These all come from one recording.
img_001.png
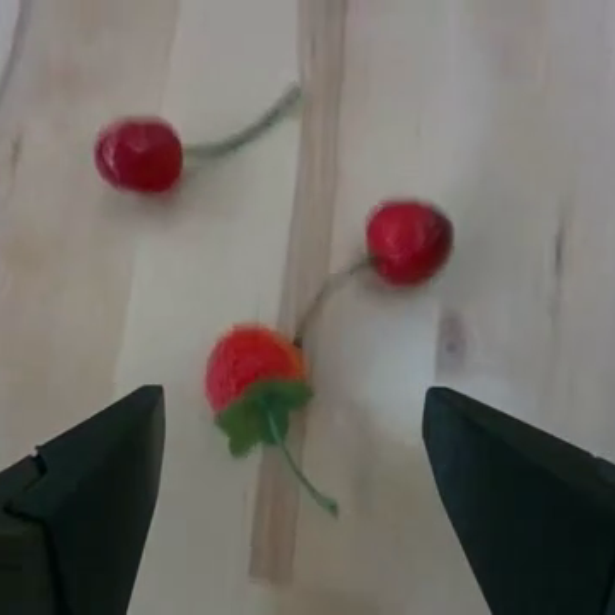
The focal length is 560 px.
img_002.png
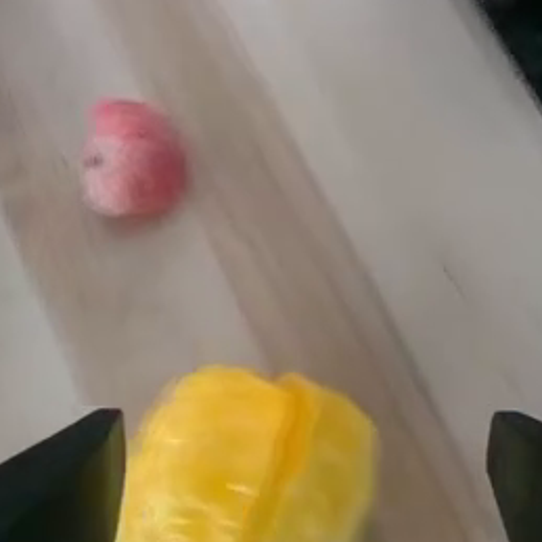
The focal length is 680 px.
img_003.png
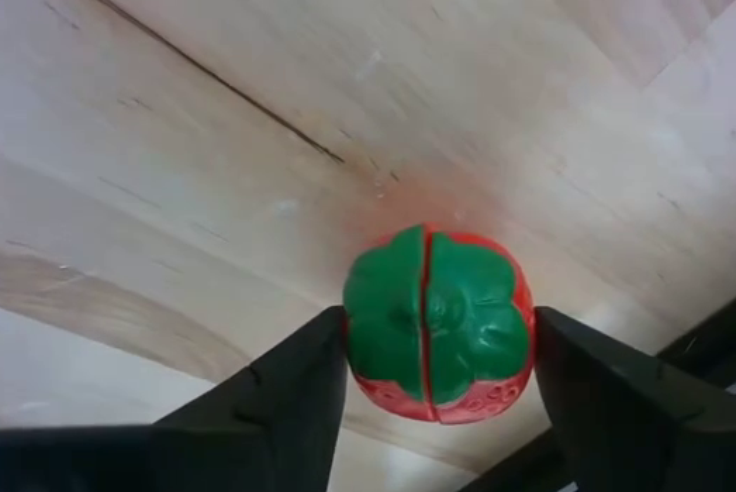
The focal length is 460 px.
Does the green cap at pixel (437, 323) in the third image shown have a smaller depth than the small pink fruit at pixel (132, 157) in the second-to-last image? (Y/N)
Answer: Y
